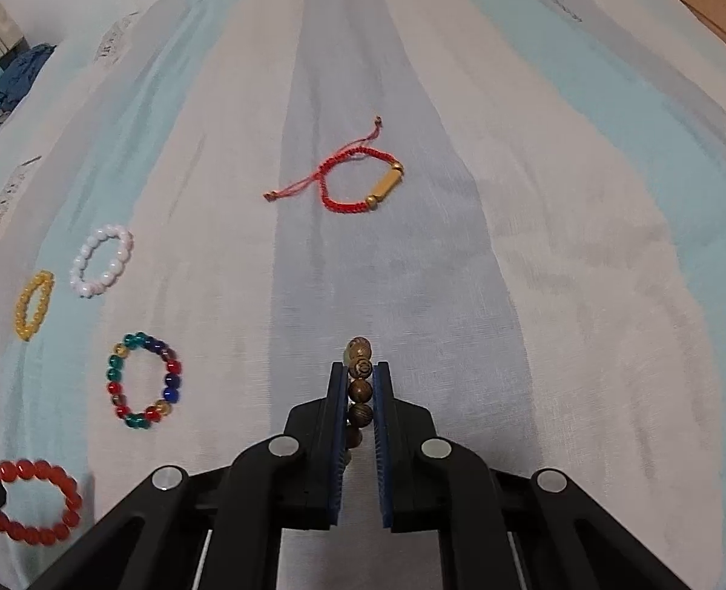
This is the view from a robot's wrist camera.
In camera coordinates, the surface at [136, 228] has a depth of 28.3 cm.
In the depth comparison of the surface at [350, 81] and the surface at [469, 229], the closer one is the surface at [469, 229].
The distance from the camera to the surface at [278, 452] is 7.3 cm.
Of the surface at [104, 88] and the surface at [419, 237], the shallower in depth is the surface at [419, 237].
